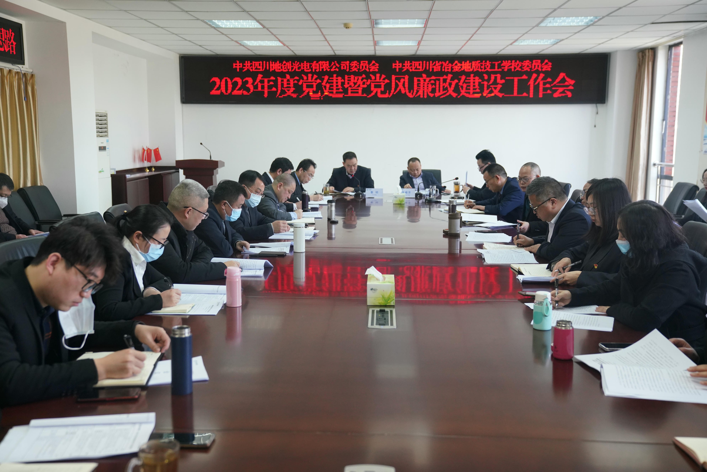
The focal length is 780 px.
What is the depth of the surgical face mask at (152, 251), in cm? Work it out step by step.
Opposite edges: (139, 253), (164, 246)
Actual span parallel to the image plane ≈ 11.7 cm
Apparent span = sqrt((164 - 139)^2 + (253 - 246)^2) = 26 px
Depth = focal length * actual span / apparent span = 780 * 11.7 / 26 = 351.0 cm
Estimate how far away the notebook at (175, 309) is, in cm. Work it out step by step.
Opposite edges: (150, 312), (192, 308)
Actual span parallel to the image plane ≈ 18.0 cm
Apparent span = sqrt((192 - 150)^2 + (312 - 308)^2) = 42 px
Depth = focal length * actual span / apparent span = 780 * 18.0 / 42 = 334.3 cm
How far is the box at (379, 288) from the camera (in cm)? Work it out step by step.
Opposite edges: (382, 274), (382, 305)
Actual span parallel to the image plane ≈ 13.5 cm
Apparent span = 305 - 274 = 31 px
Depth = focal length * actual span / apparent span = 780 * 13.5 / 31 = 339.7 cm
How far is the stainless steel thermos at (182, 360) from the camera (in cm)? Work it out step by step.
Opposite edges: (181, 325), (182, 395)
Actual span parallel to the image plane ≈ 19.8 cm
Apparent span = sqrt((182 - 181)^2 + (395 - 325)^2) = 70 px
Depth = focal length * actual span / apparent span = 780 * 19.8 / 70 = 220.6 cm
